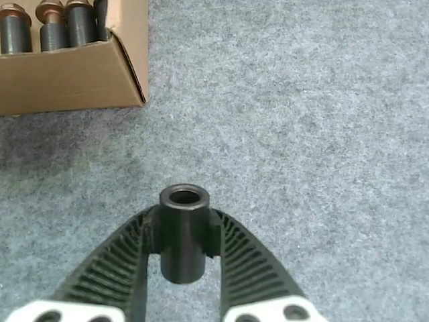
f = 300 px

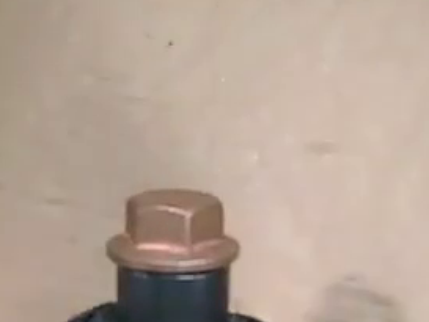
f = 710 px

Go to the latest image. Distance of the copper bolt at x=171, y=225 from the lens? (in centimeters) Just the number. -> 11.2
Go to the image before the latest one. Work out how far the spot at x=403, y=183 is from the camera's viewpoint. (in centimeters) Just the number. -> 18.4
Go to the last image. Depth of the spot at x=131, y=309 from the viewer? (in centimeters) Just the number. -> 11.3
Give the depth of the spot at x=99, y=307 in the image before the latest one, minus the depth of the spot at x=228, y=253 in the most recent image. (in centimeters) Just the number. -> -3.9
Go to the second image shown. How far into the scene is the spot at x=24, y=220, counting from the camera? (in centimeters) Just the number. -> 17.9
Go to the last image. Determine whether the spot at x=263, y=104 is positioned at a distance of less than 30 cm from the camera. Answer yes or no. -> Yes
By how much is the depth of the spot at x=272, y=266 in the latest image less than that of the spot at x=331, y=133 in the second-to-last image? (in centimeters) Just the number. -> 2.7
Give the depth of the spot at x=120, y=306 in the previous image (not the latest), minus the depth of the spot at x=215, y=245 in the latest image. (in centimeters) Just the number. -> -3.7
